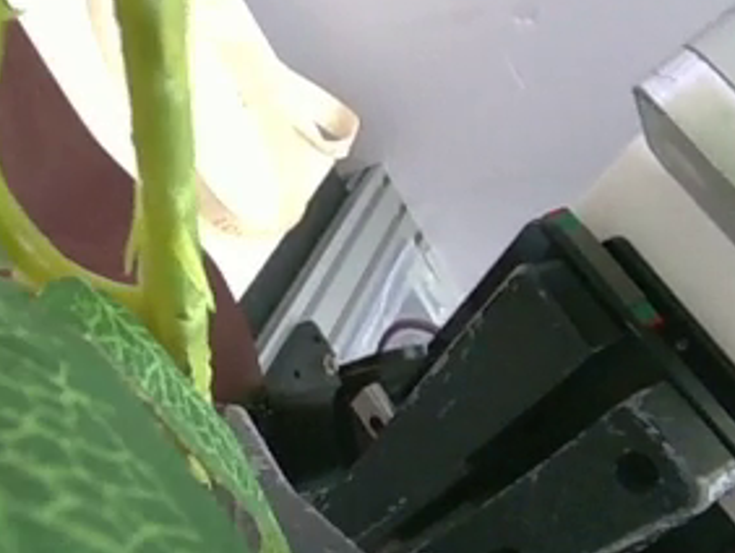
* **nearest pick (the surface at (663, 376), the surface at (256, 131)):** The surface at (663, 376).
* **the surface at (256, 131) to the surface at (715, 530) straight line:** 57 cm.
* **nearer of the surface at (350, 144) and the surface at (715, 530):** The surface at (715, 530).
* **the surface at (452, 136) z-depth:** 85 cm.
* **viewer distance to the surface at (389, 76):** 83 cm.
